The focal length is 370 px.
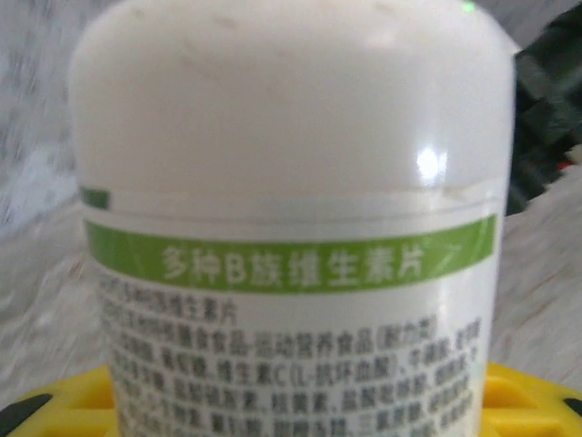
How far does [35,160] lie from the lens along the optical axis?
474 mm

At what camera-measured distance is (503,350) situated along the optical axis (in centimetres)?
29.0

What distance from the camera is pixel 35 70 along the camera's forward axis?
435mm

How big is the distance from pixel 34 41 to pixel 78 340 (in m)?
0.34

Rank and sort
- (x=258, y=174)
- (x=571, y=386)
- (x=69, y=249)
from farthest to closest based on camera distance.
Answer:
(x=69, y=249) > (x=571, y=386) > (x=258, y=174)

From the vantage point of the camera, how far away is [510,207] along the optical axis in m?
0.18

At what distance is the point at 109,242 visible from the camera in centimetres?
4.8

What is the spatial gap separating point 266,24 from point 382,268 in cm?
3.0

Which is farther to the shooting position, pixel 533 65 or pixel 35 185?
pixel 35 185

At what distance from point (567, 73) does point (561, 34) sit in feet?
0.08

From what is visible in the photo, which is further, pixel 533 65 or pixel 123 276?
pixel 533 65

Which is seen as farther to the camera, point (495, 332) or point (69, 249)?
point (69, 249)

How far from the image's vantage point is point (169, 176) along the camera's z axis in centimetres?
4.3

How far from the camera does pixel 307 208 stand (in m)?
0.04

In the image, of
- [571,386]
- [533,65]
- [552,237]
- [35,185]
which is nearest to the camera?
[533,65]

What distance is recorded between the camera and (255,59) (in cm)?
4.0

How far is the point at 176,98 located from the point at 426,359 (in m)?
0.04

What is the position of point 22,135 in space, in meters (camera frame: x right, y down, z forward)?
(-0.327, -0.101, 0.453)

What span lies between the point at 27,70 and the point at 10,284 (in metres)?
0.25

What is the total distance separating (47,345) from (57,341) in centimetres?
1.0

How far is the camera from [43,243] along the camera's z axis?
465mm

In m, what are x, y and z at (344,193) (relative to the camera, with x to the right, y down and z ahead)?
(0.006, -0.003, 0.041)

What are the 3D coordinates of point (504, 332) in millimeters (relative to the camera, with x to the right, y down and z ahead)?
(178, 95, 300)
